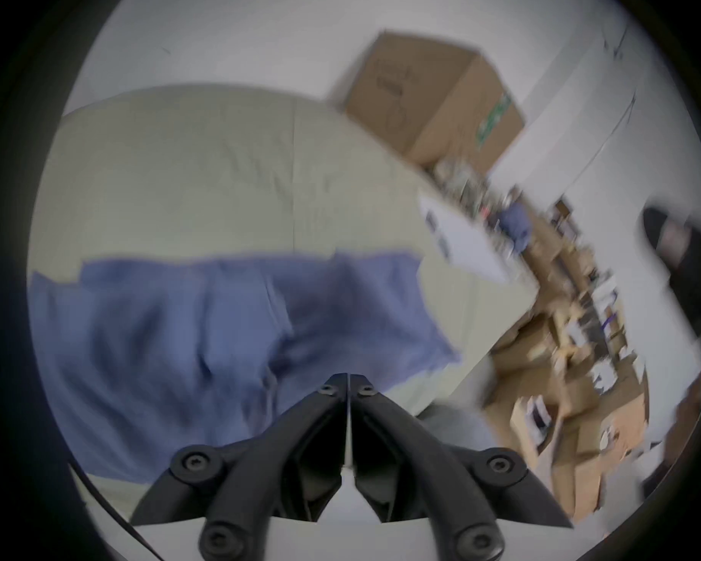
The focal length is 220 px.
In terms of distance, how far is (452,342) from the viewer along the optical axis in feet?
0.873

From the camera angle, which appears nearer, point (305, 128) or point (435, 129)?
point (305, 128)

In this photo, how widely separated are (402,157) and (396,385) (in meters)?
0.716

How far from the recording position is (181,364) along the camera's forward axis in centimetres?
11.9

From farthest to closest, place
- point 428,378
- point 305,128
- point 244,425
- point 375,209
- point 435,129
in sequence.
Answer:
point 435,129 → point 305,128 → point 375,209 → point 428,378 → point 244,425

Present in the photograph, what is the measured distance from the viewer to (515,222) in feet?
2.468

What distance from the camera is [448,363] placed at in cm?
24.1

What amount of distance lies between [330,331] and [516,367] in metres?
1.243

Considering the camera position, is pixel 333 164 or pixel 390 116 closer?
pixel 333 164

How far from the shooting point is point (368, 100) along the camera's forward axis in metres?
0.737

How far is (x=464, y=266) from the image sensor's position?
0.412 metres

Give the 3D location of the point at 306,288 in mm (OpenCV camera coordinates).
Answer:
(-43, 8, 206)

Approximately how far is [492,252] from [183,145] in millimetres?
798

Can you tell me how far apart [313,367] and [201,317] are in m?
0.099

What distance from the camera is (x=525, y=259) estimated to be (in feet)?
2.790

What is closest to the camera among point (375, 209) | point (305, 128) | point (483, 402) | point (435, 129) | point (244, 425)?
point (244, 425)

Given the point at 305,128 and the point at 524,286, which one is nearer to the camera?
the point at 305,128

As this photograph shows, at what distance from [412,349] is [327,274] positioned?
4.71 inches

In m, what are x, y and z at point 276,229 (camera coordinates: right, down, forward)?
(-0.083, -0.058, 0.231)

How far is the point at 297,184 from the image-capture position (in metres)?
0.295

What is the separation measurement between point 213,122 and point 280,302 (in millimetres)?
428

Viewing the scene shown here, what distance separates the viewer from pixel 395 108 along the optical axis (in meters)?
0.636

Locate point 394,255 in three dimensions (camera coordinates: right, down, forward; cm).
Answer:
(6.0, -3.5, 29.4)
